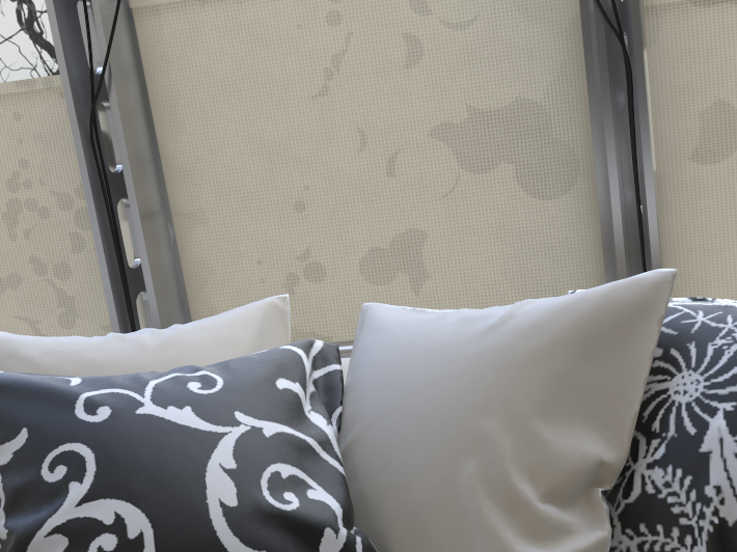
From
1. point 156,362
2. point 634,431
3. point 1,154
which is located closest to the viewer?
point 634,431

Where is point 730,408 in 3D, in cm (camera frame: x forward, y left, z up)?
(112, -45, -16)

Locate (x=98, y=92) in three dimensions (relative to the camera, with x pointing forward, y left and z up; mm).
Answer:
(2610, 762, 518)

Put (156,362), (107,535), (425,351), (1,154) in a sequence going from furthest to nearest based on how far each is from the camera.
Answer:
(1,154)
(156,362)
(425,351)
(107,535)

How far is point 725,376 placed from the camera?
116cm

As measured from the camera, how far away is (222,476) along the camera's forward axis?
1.12 m

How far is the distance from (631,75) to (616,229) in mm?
426

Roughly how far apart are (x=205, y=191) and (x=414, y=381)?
66.8 inches

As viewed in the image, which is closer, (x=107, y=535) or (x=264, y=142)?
(x=107, y=535)

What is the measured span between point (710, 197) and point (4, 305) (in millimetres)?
2229

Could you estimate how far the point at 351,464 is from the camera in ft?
4.26

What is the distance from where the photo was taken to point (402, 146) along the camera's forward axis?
8.84 ft

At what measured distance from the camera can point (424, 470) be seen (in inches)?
47.0

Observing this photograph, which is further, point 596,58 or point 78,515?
point 596,58

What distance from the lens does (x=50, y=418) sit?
1.15m

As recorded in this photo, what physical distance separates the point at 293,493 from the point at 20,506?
0.31 m

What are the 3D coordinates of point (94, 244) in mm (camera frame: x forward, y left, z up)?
(2672, 781, 92)

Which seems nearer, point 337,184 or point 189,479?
point 189,479

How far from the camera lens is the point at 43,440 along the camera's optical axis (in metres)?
1.13

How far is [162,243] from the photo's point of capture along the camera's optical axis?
2.87m

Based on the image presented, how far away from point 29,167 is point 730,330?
233 cm

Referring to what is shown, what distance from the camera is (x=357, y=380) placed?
4.59 ft

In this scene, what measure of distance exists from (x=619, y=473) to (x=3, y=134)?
236 centimetres
